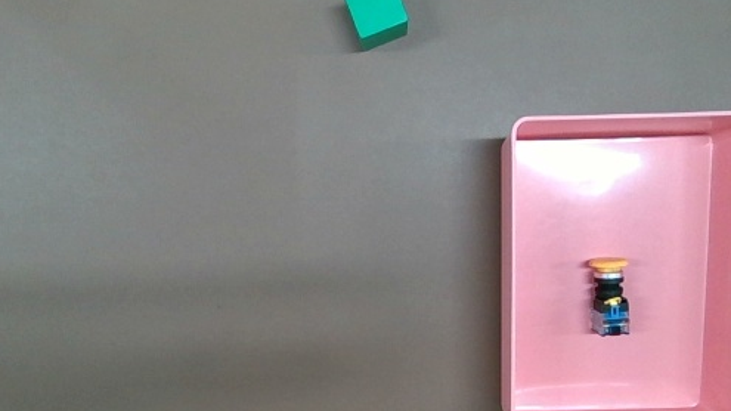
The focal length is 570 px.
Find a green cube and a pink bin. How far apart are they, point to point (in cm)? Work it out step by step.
Green cube: pixel (375, 8), depth ~ 53.5 cm
Pink bin: pixel (675, 192), depth ~ 60.3 cm
Offset across the image ~ 35.7 cm
Depth offset = 60.3 - 53.5 = 6.8 cm
Straight-line distance = sqrt(offset across the image**2 + depth offset**2) = sqrt(35.7**2 + 6.8**2) = 36.3 cm
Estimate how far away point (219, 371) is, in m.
0.644
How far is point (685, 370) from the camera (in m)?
0.630
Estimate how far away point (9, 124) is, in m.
0.609
